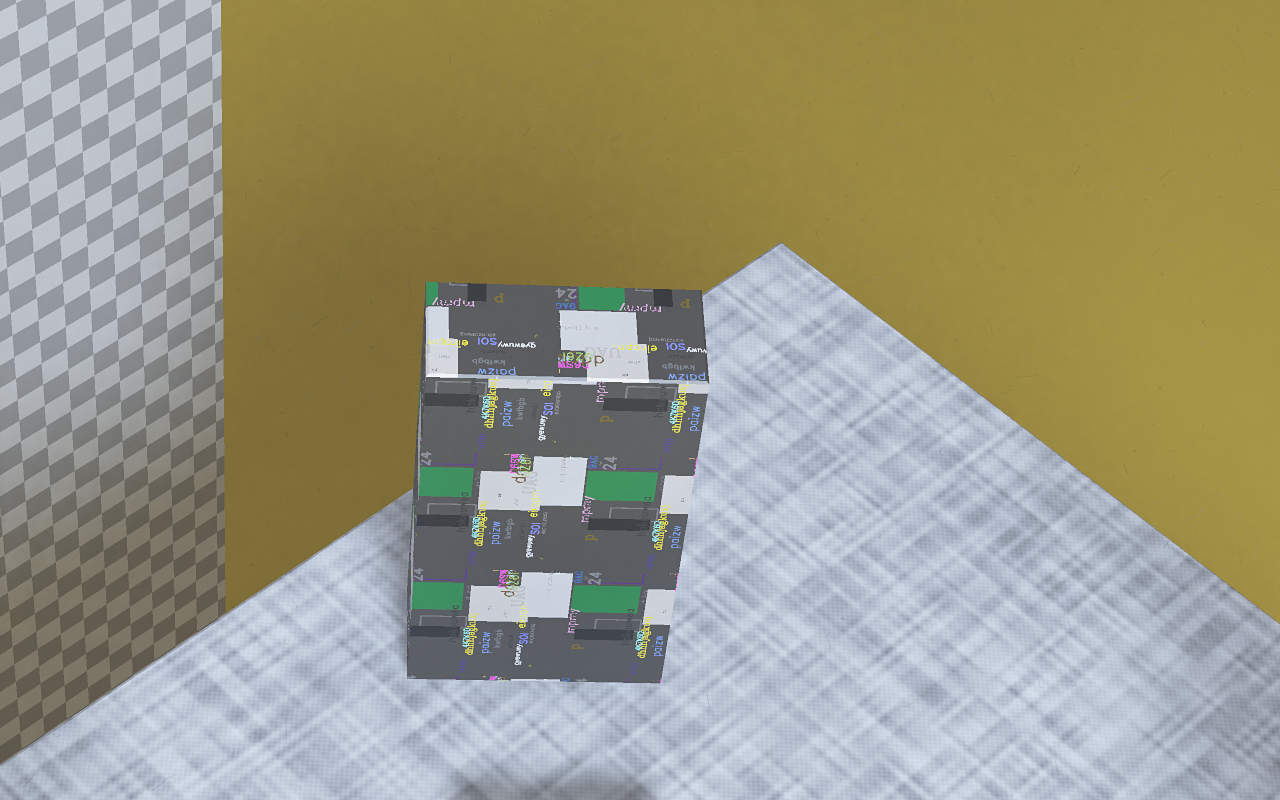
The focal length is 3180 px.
The direct distance between the box located at (552, 480) and the spot at pixel (480, 268) works out to 133.2 centimetres.
Seen from the camera, the box located at (552, 480) lies at a depth of 102.7 centimetres.
Of the spot at pixel (647, 467) and the spot at pixel (368, 187), the more remote from the camera is the spot at pixel (368, 187).
